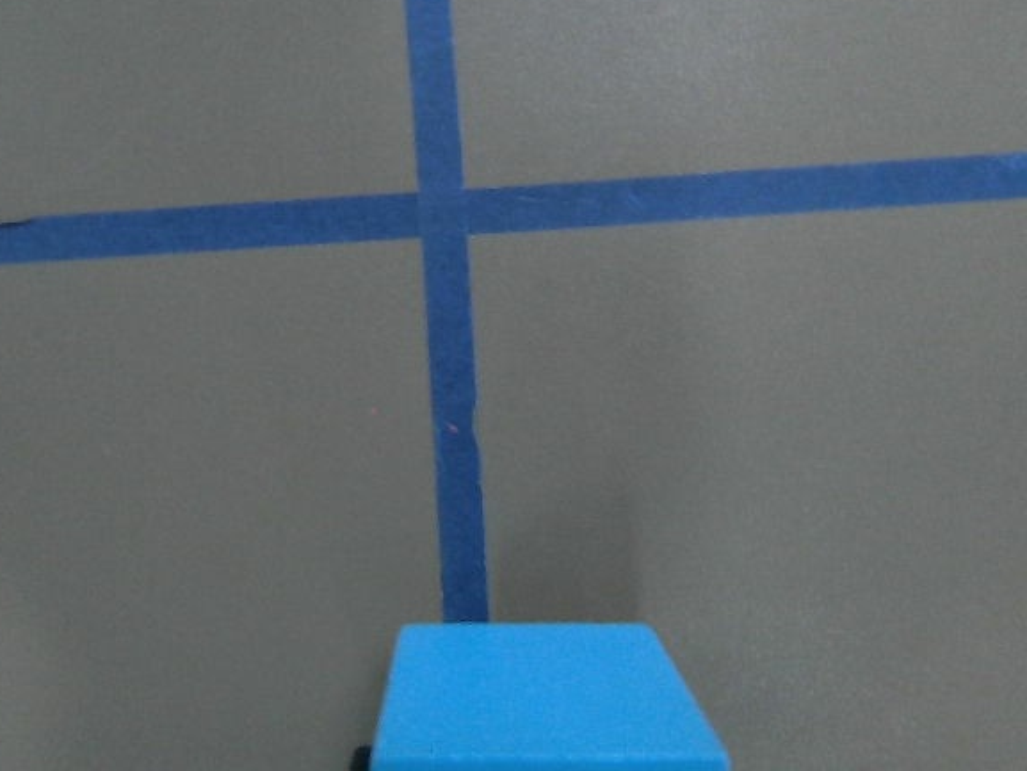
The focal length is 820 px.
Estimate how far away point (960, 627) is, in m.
0.177
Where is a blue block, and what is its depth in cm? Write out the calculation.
Position in the image: (483, 695)
Endpoints: (387, 697), (691, 697)
Size in the image = 691 - 387 = 304 px
True size ≈ 4.6 cm
Distance = focal length · true size / size in the image = 820 · 4.6 / 304 = 12.4 cm
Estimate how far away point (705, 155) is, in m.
0.180
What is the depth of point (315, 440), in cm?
18.0
